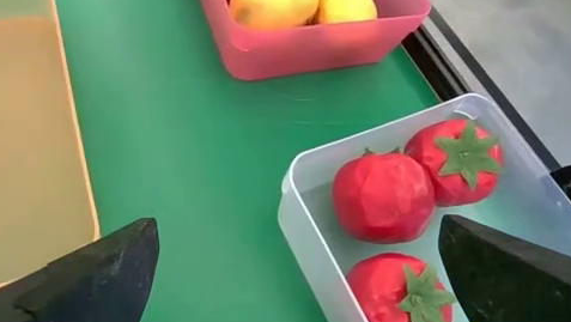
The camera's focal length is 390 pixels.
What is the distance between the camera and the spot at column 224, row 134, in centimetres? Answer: 31.3 cm or so.
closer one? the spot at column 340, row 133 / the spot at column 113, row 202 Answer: The closer one is the spot at column 113, row 202.
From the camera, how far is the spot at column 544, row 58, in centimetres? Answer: 198.5 cm, roughly.
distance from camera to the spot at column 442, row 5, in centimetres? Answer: Roughly 197.1 cm.
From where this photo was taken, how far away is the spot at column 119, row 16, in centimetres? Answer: I'd estimate 34.3 cm.
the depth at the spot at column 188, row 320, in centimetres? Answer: The camera is 24.0 cm from the spot at column 188, row 320.
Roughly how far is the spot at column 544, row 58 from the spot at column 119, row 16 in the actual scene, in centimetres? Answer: Close to 218.8 cm.
